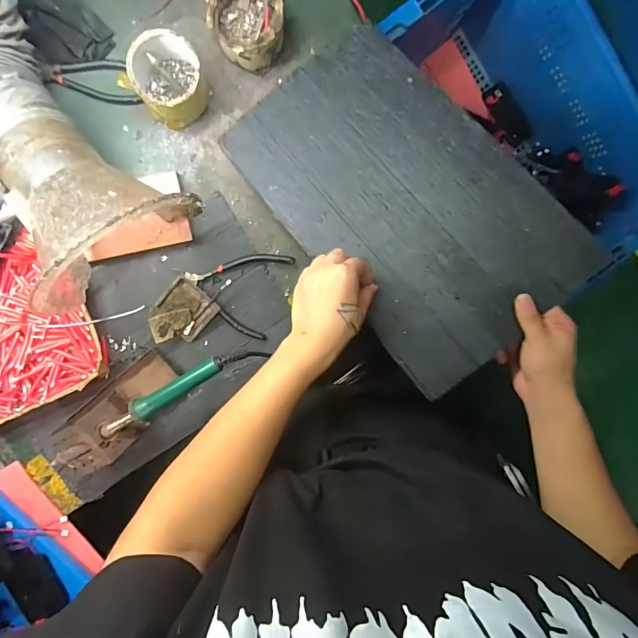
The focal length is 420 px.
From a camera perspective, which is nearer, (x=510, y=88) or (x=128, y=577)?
(x=128, y=577)

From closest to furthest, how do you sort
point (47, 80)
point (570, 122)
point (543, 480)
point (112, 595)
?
1. point (112, 595)
2. point (543, 480)
3. point (47, 80)
4. point (570, 122)

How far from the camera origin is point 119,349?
0.584 metres

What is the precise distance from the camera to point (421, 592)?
0.269 metres

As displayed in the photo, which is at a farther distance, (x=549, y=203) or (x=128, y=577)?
(x=549, y=203)

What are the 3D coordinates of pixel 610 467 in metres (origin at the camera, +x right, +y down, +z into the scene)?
(1.488, 0.755, 2.131)

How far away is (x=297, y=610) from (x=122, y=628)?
4.05 inches

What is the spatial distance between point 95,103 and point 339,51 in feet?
1.062

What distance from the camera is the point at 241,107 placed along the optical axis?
559 mm

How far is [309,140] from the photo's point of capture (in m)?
0.546

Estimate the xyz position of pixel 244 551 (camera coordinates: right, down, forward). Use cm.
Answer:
(-5.2, 16.1, 29.0)

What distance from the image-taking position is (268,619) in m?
0.239

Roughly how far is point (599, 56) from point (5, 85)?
0.937 m

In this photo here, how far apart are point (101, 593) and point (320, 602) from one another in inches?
5.84

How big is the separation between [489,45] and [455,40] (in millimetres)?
87

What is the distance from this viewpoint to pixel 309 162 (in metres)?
0.547

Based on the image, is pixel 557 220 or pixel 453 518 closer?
pixel 453 518

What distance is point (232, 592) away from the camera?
255mm

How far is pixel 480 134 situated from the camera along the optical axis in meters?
0.499

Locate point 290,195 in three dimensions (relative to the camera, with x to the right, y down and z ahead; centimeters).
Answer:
(-3.8, -16.3, 55.3)

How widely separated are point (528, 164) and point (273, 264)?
0.641m

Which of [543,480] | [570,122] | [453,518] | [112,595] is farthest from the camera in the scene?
[570,122]

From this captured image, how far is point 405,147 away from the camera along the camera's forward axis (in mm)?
525
